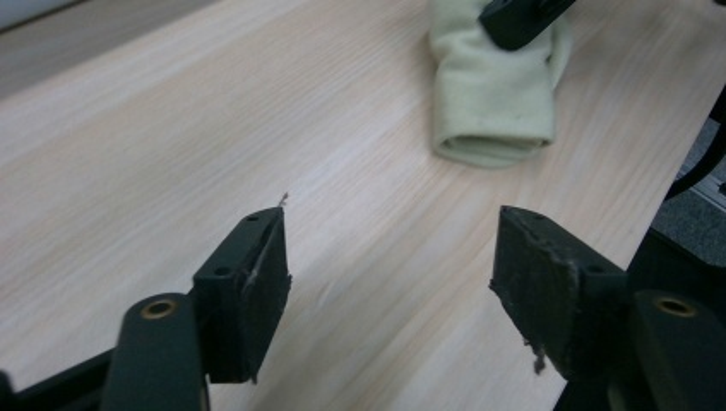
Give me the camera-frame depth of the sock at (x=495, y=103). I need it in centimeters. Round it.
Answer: 16 cm.
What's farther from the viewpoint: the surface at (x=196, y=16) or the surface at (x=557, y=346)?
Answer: The surface at (x=196, y=16).
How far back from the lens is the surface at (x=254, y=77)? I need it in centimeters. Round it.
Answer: 16 cm.
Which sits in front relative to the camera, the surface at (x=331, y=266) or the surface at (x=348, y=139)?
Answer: The surface at (x=331, y=266).
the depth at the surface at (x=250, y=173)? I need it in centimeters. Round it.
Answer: 14 cm.
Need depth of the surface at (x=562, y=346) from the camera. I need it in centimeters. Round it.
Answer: 7 cm.
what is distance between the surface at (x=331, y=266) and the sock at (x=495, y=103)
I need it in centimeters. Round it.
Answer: 10 cm.
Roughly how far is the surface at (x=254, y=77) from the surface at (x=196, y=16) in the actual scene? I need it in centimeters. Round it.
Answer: 5 cm.
